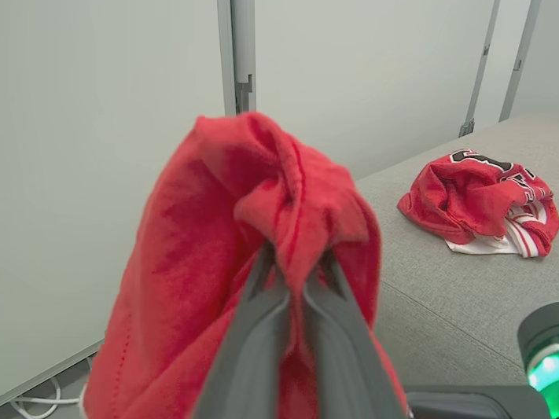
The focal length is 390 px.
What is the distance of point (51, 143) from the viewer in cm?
54.9

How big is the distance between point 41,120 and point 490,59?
4.614ft

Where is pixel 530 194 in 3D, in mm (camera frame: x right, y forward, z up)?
(306, 445, 19)

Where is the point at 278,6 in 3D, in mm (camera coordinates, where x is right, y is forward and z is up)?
(-1, 710, 376)

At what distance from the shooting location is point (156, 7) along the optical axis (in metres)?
0.575

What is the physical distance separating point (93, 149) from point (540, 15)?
1.354m

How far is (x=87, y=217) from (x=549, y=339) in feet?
2.066

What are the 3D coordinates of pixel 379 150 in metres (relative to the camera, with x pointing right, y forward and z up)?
(0.300, 1.134, 0.178)

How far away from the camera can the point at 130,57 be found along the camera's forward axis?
0.576 m

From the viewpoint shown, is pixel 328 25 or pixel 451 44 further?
pixel 451 44

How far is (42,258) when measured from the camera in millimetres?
597

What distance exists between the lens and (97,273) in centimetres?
66.8

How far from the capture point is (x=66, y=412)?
684 millimetres

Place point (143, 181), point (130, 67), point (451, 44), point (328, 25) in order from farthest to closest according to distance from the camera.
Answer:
point (451, 44) > point (328, 25) > point (143, 181) > point (130, 67)

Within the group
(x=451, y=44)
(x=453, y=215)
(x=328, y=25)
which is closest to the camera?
(x=453, y=215)

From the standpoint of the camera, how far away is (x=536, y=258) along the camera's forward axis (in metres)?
0.437

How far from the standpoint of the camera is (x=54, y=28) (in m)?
0.501

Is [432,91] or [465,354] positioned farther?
[432,91]

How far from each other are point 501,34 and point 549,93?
26.0cm

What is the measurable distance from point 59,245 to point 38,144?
160 mm

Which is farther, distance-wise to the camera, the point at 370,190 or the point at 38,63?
the point at 370,190

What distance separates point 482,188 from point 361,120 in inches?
23.60

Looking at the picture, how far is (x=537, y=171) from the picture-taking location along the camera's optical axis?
2.096 feet
